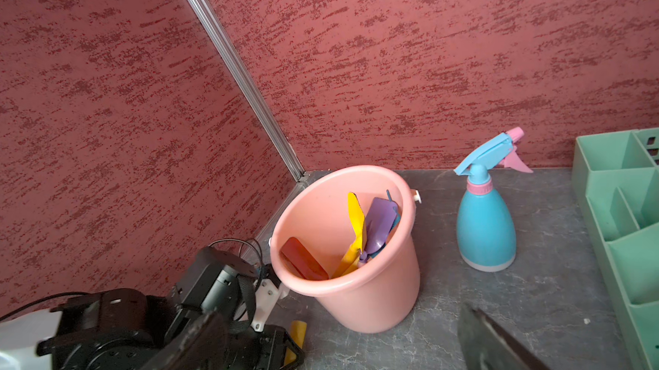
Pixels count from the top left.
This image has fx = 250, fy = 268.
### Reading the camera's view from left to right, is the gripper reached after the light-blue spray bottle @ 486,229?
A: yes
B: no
B: no

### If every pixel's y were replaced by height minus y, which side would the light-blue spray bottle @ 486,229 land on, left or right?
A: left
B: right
B: right

